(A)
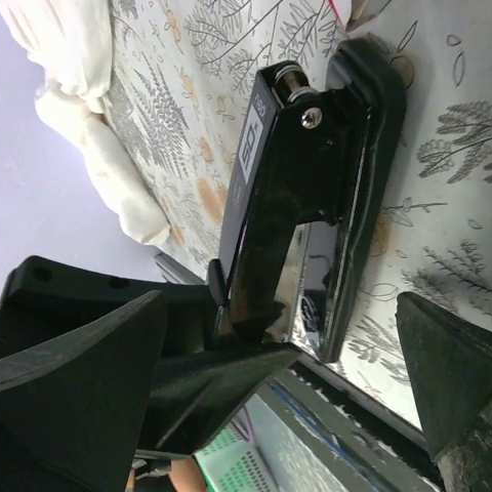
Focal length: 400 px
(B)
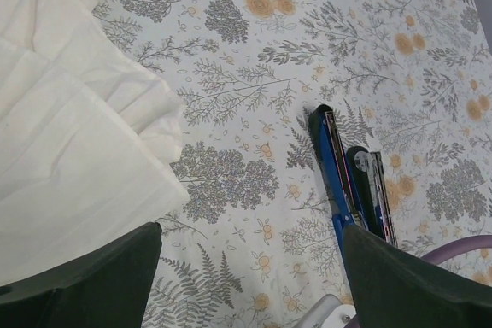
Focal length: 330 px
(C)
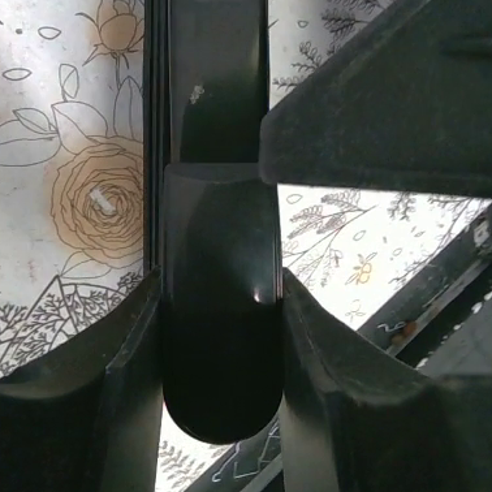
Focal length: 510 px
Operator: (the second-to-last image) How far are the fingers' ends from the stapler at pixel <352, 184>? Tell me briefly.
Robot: 29.2 centimetres.
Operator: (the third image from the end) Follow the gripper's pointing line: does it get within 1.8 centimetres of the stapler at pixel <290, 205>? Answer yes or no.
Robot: No
